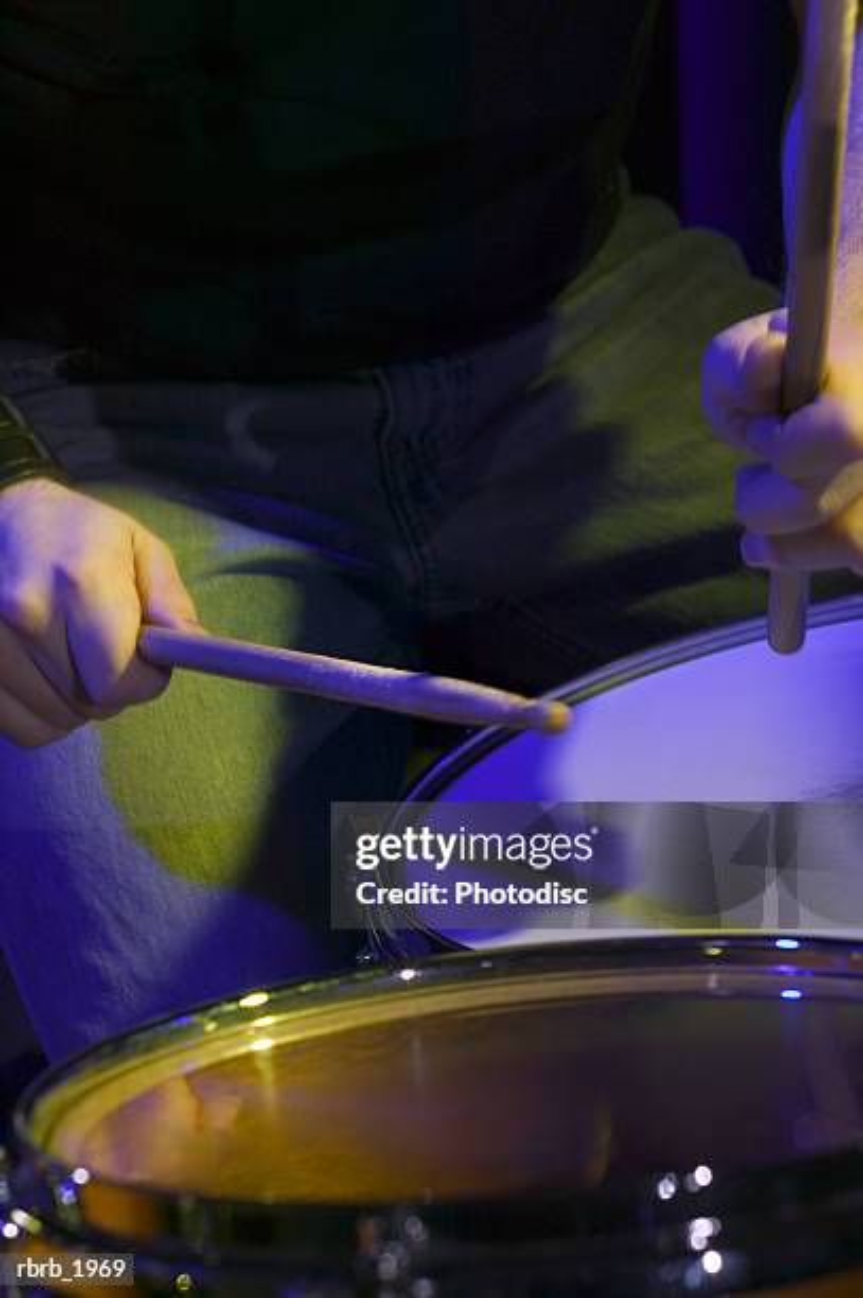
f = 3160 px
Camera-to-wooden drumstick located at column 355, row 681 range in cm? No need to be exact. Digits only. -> 183
